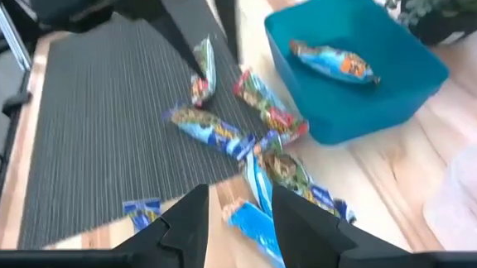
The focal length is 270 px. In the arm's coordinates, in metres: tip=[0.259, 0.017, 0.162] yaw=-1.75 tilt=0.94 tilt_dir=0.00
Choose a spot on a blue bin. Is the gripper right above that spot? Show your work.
Blue bin: pixel (349, 117)
Spot straight below the gripper: (272, 264)
Gap right in the image ≈ 0.090 m
Gap up in the image ≈ 0.118 m
Image right, in the arm's axes = (cos(yaw), sin(yaw)) = (cos(-1.75), sin(-1.75)) = (-0.178, -0.984)
Image up, in the arm's axes = (-sin(yaw), cos(yaw)) = (0.984, -0.178)
Move = gap right · image right + gap up · image up = 0.090 · (-0.178, -0.984) + 0.118 · (0.984, -0.178) = (0.100, -0.110) m
New position = tip + move = (0.259, 0.017) + (0.100, -0.110) = (0.359, -0.093) m
Length of the move = √(0.100² + (-0.110)²) = 0.149 m
Lined up (within 0.02 m)? 0.149 ≥ 0.02, so no
